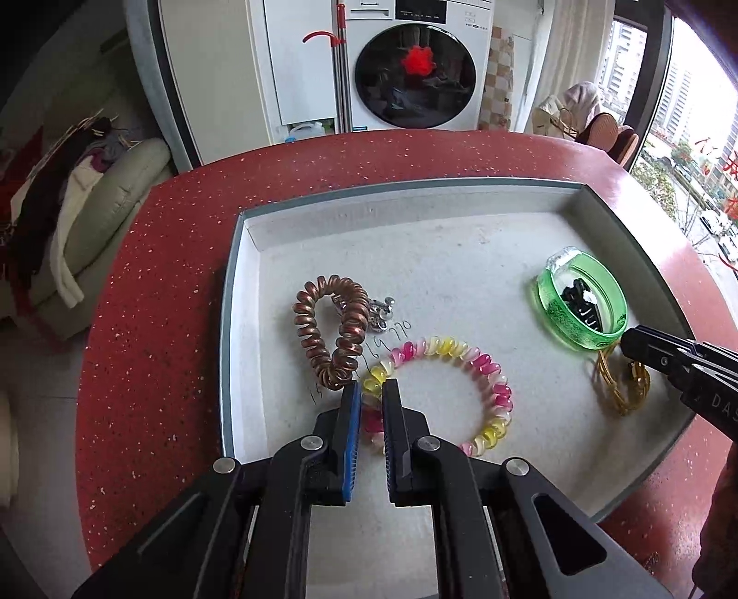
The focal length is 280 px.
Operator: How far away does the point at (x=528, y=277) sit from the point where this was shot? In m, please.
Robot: around 0.169 meters
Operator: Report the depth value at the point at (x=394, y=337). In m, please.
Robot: around 0.147 meters
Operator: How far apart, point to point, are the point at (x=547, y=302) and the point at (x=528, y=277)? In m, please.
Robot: around 0.026 meters
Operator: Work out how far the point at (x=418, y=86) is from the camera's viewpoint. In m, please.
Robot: around 0.852 meters
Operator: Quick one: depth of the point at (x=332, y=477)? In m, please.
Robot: around 0.068 meters
